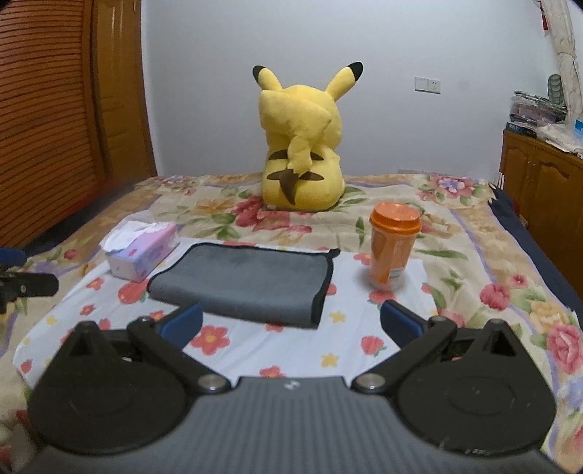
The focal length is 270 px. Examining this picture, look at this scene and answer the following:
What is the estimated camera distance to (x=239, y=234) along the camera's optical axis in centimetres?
65.2

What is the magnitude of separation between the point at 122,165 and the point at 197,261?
4.912ft

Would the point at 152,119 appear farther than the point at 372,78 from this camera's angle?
Yes

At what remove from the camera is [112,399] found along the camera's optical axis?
1.62 inches

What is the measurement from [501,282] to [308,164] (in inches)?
20.86

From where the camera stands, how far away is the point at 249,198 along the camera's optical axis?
0.852 m

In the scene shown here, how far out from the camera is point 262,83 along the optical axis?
0.743 metres

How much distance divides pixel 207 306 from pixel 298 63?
1529 mm

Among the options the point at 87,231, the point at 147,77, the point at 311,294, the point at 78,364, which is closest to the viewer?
the point at 78,364

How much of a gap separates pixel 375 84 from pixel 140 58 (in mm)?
1649

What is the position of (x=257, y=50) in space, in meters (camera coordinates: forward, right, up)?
(1.362, -0.219, 1.165)

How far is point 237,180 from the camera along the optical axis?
3.296 feet

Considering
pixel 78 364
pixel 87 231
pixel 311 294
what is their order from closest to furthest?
pixel 78 364
pixel 311 294
pixel 87 231

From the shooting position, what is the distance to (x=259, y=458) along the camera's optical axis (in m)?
0.034

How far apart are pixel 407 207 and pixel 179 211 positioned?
67.6cm

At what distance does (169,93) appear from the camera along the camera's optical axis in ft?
5.162

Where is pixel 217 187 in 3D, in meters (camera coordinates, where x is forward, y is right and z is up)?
(0.961, -0.279, 0.190)

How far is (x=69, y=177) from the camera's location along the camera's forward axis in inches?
26.94

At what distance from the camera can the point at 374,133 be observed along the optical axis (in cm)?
151.2

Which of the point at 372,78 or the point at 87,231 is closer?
the point at 87,231

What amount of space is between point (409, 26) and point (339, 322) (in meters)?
1.685

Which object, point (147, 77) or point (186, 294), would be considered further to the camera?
point (147, 77)

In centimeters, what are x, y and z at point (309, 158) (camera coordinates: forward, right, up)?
(65.6, 4.0, 20.2)
